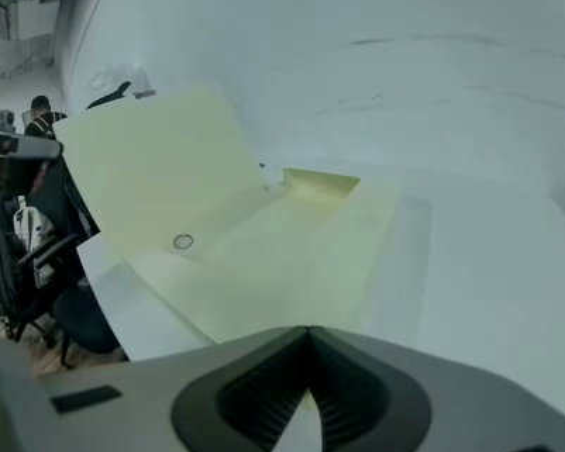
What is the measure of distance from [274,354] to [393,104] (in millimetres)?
550

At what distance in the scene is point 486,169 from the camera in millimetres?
352

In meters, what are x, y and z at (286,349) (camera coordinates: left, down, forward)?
(-0.001, 0.056, 0.089)

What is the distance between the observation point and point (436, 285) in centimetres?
19.0

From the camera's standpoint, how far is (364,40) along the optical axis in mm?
380

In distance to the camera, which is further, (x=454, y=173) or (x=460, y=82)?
(x=454, y=173)

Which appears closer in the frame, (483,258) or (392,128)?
(483,258)

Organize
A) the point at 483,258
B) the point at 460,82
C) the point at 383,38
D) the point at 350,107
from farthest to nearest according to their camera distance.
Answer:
the point at 350,107
the point at 383,38
the point at 460,82
the point at 483,258

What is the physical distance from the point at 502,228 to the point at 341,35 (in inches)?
21.39

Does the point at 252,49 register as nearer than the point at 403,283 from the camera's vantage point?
No

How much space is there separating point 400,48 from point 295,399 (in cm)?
60.0

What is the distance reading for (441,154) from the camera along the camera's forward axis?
406 millimetres

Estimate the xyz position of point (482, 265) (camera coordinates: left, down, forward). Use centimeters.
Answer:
(-23.9, 4.9, 18.8)

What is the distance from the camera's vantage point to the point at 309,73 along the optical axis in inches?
19.83

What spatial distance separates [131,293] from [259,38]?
28.09 inches

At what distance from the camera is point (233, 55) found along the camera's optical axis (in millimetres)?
607

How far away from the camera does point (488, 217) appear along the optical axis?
252mm

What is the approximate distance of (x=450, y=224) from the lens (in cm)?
26.2

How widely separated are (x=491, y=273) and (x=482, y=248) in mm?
48

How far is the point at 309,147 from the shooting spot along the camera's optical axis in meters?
0.62

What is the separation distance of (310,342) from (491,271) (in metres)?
0.24

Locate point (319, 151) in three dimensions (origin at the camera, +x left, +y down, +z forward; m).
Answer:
(-0.106, -0.225, 0.611)

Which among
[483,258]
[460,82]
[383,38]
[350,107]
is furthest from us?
[350,107]
